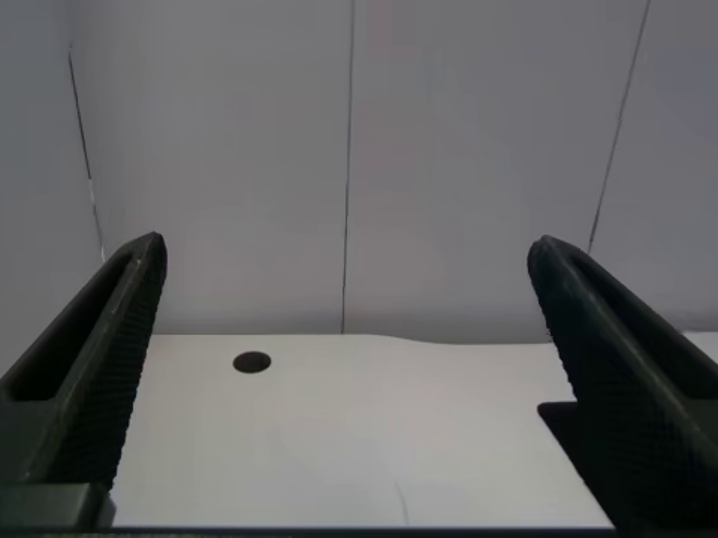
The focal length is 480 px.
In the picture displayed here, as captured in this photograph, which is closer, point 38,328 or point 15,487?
point 15,487

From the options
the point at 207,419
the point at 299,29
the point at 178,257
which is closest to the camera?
the point at 207,419

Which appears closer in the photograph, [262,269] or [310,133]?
[310,133]

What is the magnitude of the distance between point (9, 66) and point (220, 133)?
0.289m

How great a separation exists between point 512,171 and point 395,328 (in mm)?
322

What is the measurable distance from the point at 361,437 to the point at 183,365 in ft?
0.982

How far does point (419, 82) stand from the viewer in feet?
2.348

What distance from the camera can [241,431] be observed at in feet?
1.974

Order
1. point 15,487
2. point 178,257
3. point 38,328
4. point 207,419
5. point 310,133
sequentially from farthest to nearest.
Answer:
1. point 178,257
2. point 310,133
3. point 207,419
4. point 38,328
5. point 15,487

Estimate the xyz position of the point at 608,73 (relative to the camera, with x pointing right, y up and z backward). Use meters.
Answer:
(0.361, 0.286, -0.742)

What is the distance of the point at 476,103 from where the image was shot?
29.00 inches

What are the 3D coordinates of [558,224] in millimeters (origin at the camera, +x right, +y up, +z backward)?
(322, 72, -822)

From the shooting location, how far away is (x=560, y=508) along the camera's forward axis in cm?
53.2

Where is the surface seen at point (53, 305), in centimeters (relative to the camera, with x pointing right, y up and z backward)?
(-36.9, -4.4, -54.5)

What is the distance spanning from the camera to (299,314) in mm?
838

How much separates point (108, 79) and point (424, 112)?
1.524ft

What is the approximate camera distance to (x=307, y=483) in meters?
0.536

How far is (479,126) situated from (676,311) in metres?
0.506

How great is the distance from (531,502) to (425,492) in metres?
0.112

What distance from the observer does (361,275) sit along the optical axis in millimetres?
823

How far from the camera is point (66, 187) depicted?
23.84 inches

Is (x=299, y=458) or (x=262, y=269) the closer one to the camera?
(x=299, y=458)

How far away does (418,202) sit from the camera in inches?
30.92
